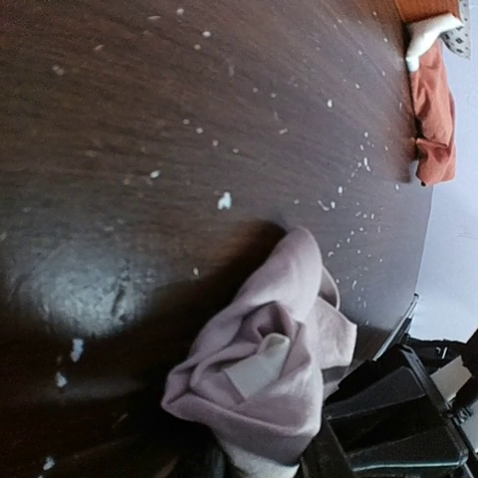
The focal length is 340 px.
What distance is the cloth at column 283, row 329 from the camera at? Measure in centimetres. Roughly is fine. Don't use digits.
eight centimetres
Are the gripper and the cloth at column 283, row 329 aligned to within 1 centimetre? Reply YES or NO.
NO
